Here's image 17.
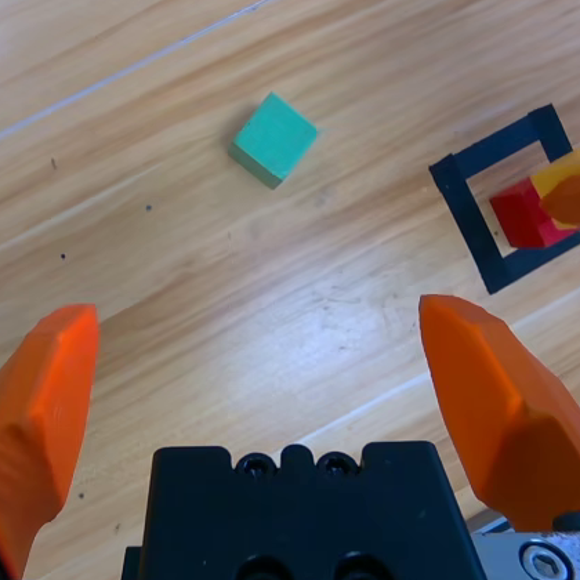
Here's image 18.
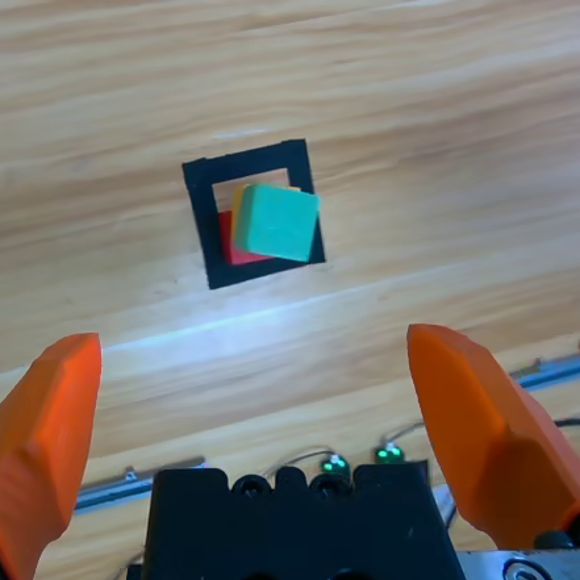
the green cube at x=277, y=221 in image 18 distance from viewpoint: 34cm
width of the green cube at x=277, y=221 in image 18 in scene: 6cm
